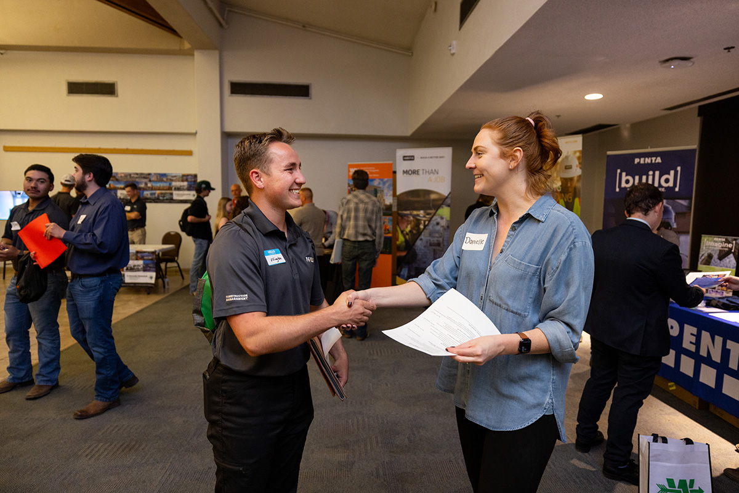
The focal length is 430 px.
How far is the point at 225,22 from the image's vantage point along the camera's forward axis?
7.85 meters

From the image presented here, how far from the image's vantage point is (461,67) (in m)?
4.84

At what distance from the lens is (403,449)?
250 centimetres

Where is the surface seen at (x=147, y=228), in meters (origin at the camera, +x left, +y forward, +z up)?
(4.46, 8.57, 0.35)

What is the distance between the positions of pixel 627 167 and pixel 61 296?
567 cm

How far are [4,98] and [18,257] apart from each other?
7058 mm

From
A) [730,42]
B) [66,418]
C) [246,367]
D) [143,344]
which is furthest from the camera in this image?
[143,344]

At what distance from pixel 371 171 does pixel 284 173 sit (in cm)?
606

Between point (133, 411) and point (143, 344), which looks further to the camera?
point (143, 344)

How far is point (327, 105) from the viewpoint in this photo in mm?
8289

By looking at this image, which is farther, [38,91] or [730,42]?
[38,91]

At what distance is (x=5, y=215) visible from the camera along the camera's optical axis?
8.10 meters

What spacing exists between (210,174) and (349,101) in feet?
9.88

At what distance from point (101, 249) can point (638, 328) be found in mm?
3159

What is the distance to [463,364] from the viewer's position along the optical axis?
4.35 feet

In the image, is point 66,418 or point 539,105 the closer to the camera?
point 66,418

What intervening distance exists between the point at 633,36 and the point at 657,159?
1.93 metres

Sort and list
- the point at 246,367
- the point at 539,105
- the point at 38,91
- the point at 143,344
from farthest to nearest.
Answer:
the point at 38,91 > the point at 539,105 > the point at 143,344 > the point at 246,367

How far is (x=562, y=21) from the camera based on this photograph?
3.11 metres

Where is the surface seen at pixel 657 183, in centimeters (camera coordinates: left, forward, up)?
(-322, 478, 71)

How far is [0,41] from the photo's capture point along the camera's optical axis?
25.2ft

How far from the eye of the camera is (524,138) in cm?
121

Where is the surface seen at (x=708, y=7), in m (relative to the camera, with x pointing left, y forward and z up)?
(-2.20, 2.77, 1.55)
